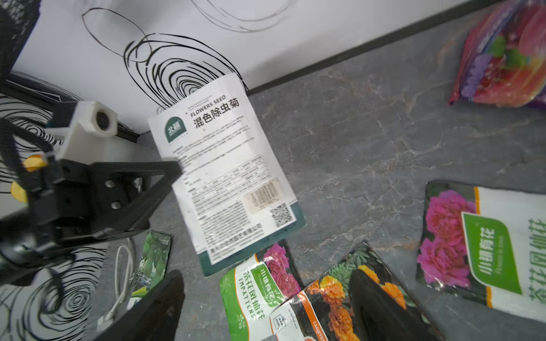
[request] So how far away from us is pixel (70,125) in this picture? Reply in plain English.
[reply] The estimated depth of pixel (70,125) from the camera is 0.193 metres.
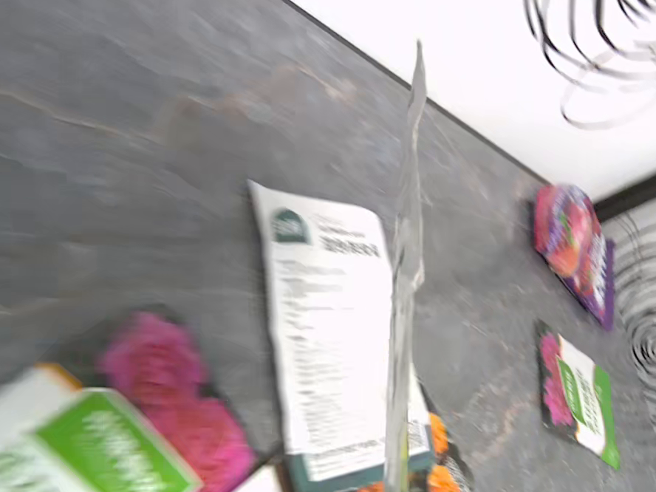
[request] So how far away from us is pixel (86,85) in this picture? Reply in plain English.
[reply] The estimated depth of pixel (86,85) from the camera is 0.267 metres.
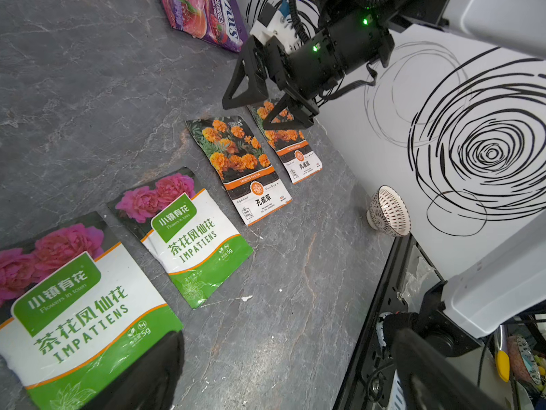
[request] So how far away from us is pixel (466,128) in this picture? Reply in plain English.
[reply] The estimated depth of pixel (466,128) from the camera is 0.445 metres.
